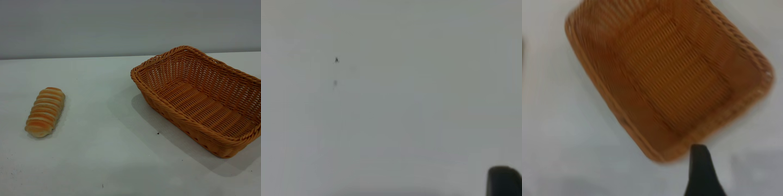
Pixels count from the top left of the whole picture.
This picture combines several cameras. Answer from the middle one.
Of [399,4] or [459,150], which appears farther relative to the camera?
[399,4]

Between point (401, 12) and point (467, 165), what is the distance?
0.477 feet

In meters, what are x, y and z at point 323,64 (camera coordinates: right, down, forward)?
(-0.058, -0.029, 0.448)

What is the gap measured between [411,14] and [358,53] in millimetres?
59

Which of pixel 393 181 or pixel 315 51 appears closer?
pixel 393 181

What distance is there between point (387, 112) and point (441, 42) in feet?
0.255

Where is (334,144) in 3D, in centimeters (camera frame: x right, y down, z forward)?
(-4.7, 3.9, 43.3)

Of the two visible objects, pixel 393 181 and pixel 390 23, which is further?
pixel 390 23

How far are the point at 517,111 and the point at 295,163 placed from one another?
18.9 cm

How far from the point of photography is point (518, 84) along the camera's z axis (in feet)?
1.431

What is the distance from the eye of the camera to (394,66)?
44.5 cm

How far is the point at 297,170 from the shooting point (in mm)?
430

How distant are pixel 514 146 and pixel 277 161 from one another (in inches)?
7.70

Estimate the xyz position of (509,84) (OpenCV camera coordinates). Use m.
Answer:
(0.100, -0.011, 0.436)

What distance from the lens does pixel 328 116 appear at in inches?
17.26

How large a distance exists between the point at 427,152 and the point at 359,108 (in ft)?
0.225

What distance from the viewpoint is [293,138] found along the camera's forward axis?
436 mm

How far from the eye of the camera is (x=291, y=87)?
1.462 feet

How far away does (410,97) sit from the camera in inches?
17.25

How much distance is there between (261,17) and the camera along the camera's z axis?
0.461m

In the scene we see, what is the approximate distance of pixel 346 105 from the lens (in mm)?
440
